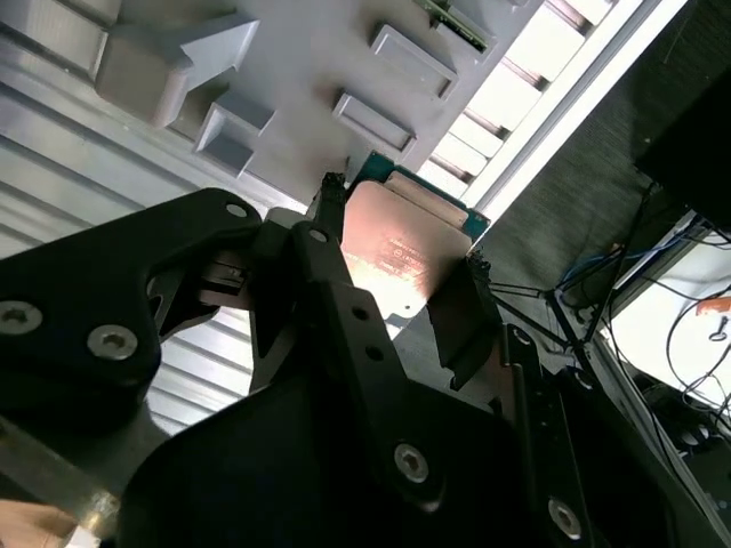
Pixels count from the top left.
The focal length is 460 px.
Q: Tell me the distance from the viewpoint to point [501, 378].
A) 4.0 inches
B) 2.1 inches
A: A) 4.0 inches
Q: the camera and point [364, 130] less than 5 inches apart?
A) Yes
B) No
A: B) No
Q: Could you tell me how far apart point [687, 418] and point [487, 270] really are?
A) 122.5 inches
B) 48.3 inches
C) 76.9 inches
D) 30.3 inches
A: C) 76.9 inches
